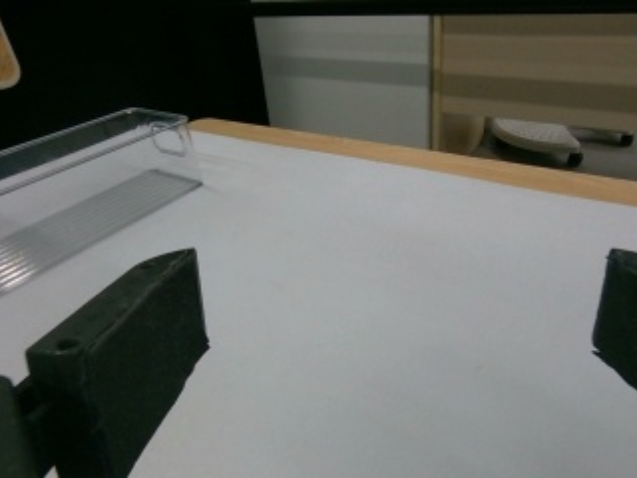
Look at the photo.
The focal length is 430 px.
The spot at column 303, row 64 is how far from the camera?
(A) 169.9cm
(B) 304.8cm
A
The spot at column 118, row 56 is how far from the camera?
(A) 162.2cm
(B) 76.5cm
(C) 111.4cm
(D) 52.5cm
C
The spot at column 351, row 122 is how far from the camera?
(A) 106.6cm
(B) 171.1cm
B
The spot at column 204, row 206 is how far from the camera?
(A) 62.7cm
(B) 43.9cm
B
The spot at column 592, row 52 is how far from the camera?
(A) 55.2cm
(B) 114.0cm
B
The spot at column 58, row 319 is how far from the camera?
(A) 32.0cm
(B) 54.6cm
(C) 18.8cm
A
